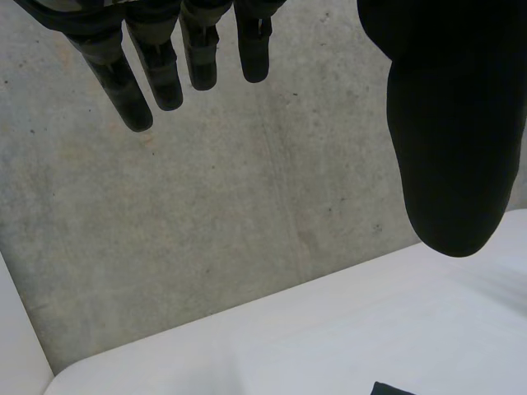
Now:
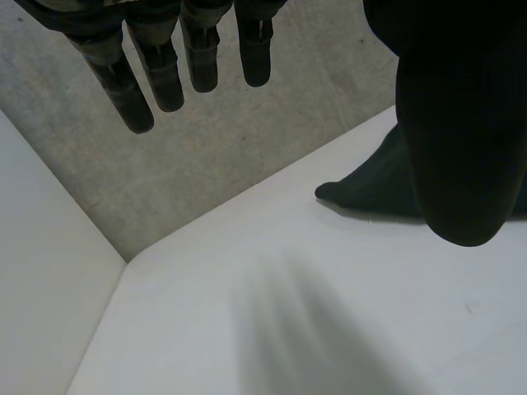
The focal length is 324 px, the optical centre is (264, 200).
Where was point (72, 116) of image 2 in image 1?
[50, 220]
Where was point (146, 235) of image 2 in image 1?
[84, 346]
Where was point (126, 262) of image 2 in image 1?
[54, 375]
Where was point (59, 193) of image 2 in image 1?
[8, 294]
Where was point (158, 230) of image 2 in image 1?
[99, 342]
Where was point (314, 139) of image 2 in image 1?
[272, 284]
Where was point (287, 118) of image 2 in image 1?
[252, 261]
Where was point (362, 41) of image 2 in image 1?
[330, 210]
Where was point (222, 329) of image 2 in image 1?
out of view
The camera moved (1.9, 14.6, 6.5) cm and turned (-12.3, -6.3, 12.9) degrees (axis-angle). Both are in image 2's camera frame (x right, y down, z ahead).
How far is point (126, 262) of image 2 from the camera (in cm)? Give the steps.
In image 1: (54, 375)
Lens distortion: small
Without the rotation = (54, 375) rotated by (12.3, 6.3, -12.9) degrees = (148, 319)
Parallax in y = 319 − 262 = 57 px
Pixels from centre = 319 − 200 = 119 px
Depth = (focal length × move down − pixels from centre × move ahead) ÷ parallax = (324 × 14.6 − 119 × 6.5) ÷ 57 = (4730.4 − 773.5) ÷ 57 = 3956.9 ÷ 57 = 69.4 cm
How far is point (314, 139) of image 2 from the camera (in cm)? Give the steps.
In image 1: (272, 284)
Lens distortion: small
Without the rotation = (272, 284) rotated by (12.3, 6.3, -12.9) degrees = (317, 206)
Parallax in y = 206 − 139 = 67 px
Pixels from centre = 206 − 200 = 6 px
Depth = (focal length × move down − pixels from centre × move ahead) ÷ parallax = (324 × 14.6 − 6 × 6.5) ÷ 67 = (4730.4 − 39) ÷ 67 = 4691.4 ÷ 67 = 70.0 cm
